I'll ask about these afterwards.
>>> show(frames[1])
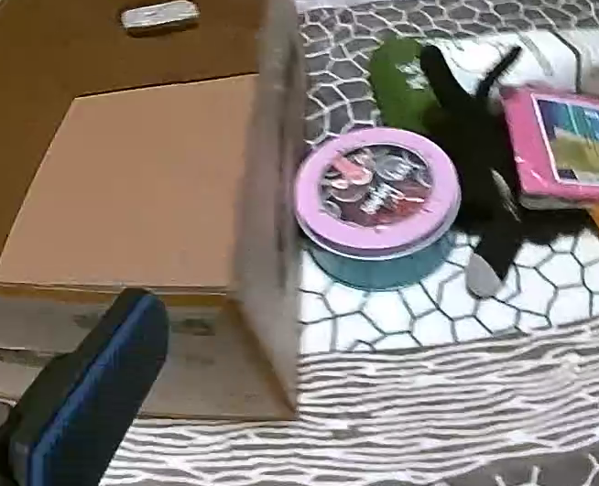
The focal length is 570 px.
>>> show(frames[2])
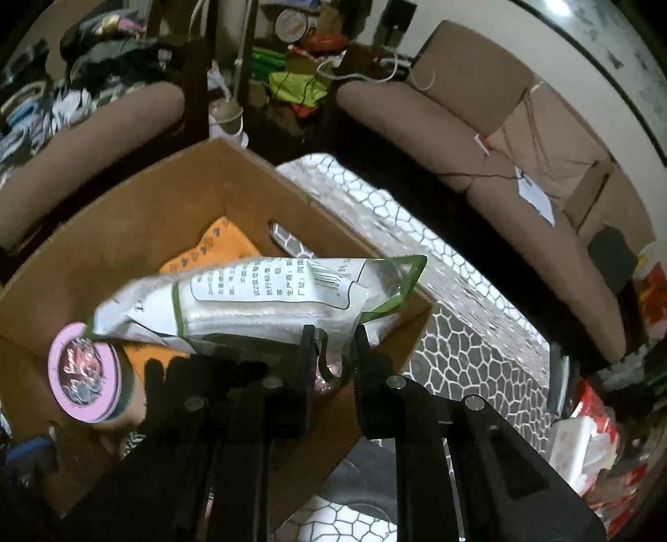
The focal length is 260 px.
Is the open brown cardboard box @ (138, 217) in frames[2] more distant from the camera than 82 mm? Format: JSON {"value": true}
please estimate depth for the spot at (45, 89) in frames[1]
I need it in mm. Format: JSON {"value_mm": 508}
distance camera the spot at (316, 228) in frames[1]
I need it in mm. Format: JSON {"value_mm": 353}
